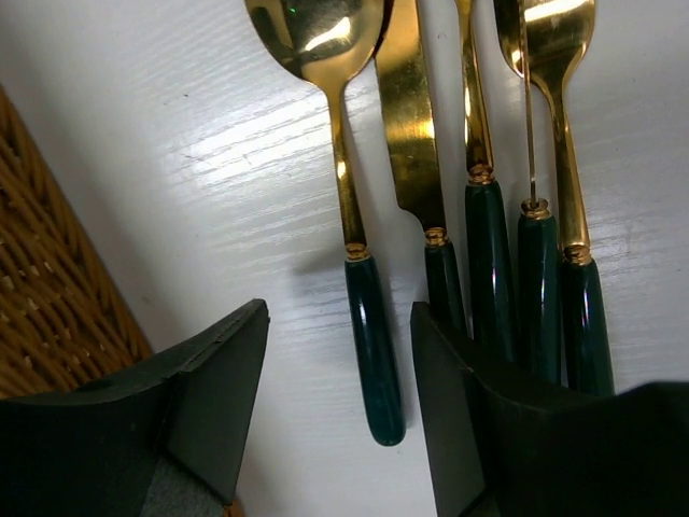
How far forward is the knife at <401, 59>, measured from the fingertips along where the gripper points? Reply in plain English. 4.0 cm.
How far forward is the spoon at <324, 40>, measured from the fingertips along where the gripper points? Reply in plain English. 4.5 cm.
What lateral offset separates the spoon at <324, 40> from the gripper's fingertips? Reply in plain English. About 0.3 cm left.
Compared with the jaws, is the knife at <401, 59> on the left or the right? Reply in plain English. I'd say right.
